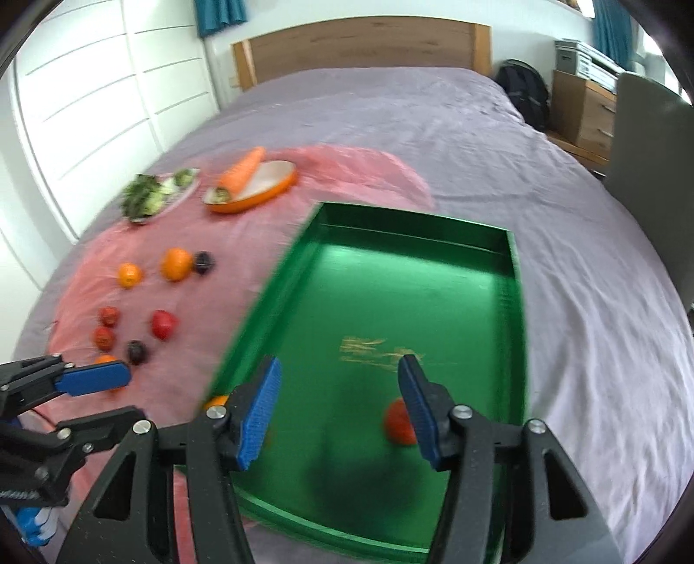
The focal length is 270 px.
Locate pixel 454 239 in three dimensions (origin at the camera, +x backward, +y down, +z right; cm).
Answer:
(-26.9, -5.6, 12.6)

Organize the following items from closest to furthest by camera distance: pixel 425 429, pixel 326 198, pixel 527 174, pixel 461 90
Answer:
pixel 425 429, pixel 326 198, pixel 527 174, pixel 461 90

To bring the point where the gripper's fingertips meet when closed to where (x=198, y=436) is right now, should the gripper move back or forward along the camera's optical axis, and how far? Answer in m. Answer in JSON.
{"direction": "back", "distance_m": 0.067}

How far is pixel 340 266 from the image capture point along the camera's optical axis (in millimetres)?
271

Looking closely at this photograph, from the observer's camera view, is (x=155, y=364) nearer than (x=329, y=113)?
Yes

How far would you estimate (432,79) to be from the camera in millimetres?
860

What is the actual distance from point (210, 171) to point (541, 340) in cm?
65.1

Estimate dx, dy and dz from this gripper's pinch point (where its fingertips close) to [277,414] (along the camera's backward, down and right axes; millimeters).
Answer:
(-52, 56, -47)

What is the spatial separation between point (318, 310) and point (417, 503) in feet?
0.59

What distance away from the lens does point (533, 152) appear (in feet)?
1.47

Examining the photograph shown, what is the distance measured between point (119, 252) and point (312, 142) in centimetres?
46.9

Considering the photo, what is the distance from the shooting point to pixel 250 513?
0.12 metres

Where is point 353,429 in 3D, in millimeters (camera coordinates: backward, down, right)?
(-170, 97, 10)

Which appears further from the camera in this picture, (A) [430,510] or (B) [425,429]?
(A) [430,510]

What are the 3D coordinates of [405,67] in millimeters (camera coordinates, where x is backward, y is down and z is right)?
(-920, -1074, 320)

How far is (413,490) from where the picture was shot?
13.6 cm

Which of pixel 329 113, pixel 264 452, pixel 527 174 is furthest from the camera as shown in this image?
pixel 329 113

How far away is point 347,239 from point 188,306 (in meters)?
0.19

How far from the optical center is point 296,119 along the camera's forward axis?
0.70m

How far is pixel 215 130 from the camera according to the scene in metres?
0.83

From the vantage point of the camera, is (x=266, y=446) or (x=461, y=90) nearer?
(x=266, y=446)

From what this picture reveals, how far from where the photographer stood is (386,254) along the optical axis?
27.4 centimetres

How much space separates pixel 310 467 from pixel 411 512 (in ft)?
0.25

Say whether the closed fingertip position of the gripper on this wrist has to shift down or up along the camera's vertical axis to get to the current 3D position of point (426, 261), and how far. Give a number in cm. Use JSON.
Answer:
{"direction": "up", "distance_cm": 6.6}

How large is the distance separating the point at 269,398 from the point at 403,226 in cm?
23.7

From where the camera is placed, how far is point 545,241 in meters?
0.26

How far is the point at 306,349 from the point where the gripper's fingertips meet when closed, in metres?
0.09
